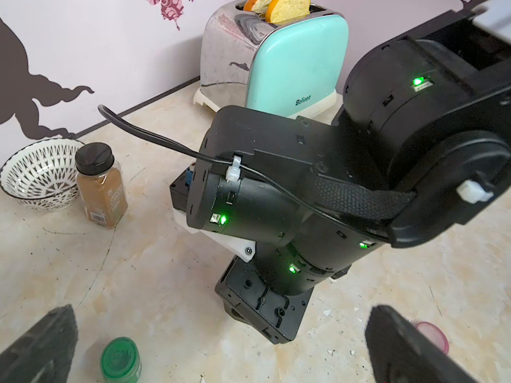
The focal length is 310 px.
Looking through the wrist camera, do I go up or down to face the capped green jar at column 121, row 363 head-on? Down in the wrist-cam view.
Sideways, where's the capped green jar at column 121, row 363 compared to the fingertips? Something like 0.087 meters to the left.
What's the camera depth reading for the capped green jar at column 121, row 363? The capped green jar at column 121, row 363 sits about 0.275 meters away.
